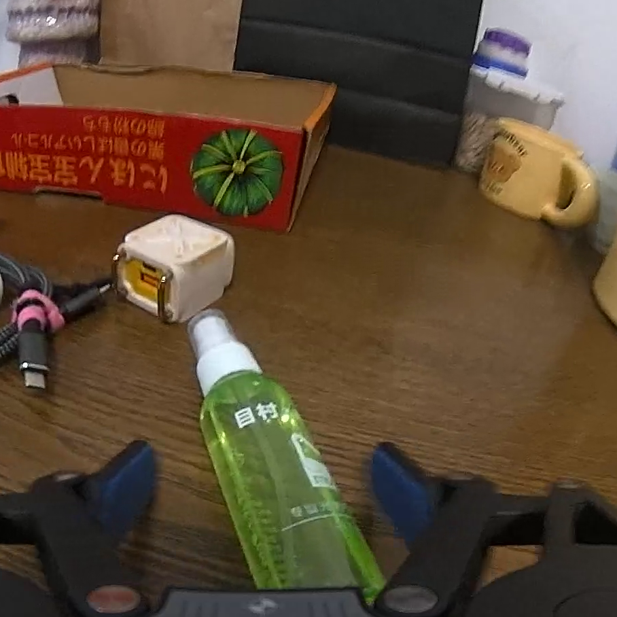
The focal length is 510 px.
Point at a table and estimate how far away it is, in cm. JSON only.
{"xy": [433, 331], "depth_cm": 25.8}
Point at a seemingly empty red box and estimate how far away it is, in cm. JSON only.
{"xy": [121, 156], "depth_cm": 31.4}
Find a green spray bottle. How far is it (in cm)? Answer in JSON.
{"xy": [277, 473], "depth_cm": 13.8}
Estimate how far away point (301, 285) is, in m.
0.279
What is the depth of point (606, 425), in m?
0.211
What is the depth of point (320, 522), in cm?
12.4
